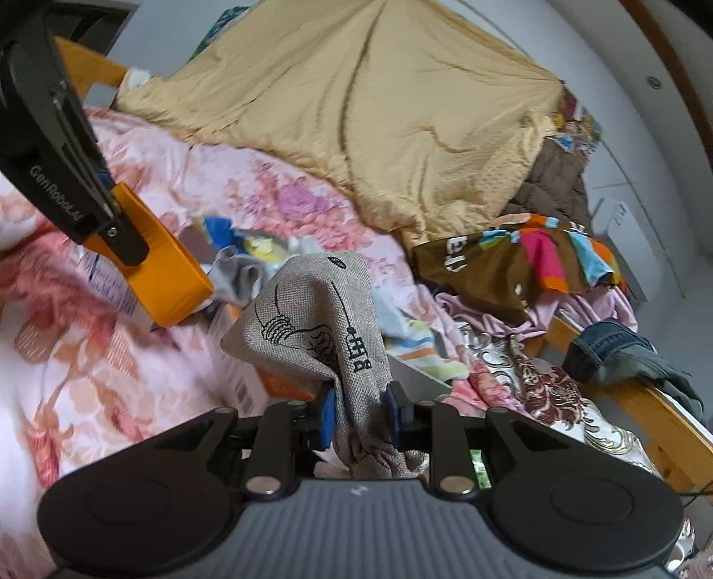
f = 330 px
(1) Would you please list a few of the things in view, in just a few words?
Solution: Gripper, fabric pouch, floral bedding, yellowish cloth, jeans.
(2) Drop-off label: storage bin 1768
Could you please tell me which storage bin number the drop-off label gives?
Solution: The label gives storage bin 1768.
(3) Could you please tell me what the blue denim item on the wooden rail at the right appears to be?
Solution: It appears to be a pair of folded jeans.
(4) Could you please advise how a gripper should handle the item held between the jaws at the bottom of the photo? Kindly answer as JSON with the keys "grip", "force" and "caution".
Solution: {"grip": "pinch the gathered fabric between both jaws", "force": "gentle but firm", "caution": "move slowly so the soft fabric does not slip or snag"}
(5) So which is further, the tan quilt @ (357, 112) or the coarse linen pouch @ (312, 330)? Reply in plain English.
Solution: Probably the tan quilt.
(6) Are the camera and the spot at (170, 400) more than 100 millimeters apart? (Y/N)
Solution: Y.
